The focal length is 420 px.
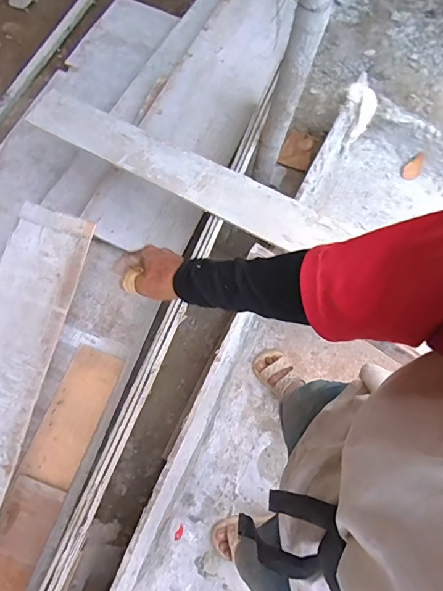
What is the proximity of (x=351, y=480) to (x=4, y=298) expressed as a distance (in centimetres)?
98.8

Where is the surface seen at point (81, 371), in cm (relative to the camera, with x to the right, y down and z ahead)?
(-45.5, 24.6, 135.8)

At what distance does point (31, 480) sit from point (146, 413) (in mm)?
386

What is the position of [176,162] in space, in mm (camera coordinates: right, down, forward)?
(-136, -403, 1267)

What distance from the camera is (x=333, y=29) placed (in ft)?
6.63

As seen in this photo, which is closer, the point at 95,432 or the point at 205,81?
the point at 95,432

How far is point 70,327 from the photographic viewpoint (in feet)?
4.53

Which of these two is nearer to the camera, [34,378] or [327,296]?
[327,296]

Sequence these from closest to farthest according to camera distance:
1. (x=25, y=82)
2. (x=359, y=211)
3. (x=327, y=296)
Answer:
1. (x=327, y=296)
2. (x=359, y=211)
3. (x=25, y=82)

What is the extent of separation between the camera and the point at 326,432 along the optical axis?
19.97 inches

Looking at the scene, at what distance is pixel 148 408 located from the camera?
4.313 ft

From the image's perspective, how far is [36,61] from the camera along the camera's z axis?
1.89 meters

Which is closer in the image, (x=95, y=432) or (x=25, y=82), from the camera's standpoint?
(x=95, y=432)

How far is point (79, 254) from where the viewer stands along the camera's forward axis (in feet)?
3.39

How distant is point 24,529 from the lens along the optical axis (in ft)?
4.13

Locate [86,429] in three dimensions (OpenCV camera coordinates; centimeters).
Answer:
(-43.7, 43.3, 134.7)

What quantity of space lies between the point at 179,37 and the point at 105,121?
0.80 m

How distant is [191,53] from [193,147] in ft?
1.55

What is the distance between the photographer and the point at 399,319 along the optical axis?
372 millimetres

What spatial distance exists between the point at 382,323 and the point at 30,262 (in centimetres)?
92.1

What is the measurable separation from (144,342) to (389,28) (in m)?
1.93

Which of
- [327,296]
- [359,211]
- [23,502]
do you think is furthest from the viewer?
[359,211]

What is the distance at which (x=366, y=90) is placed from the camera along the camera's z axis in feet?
4.62
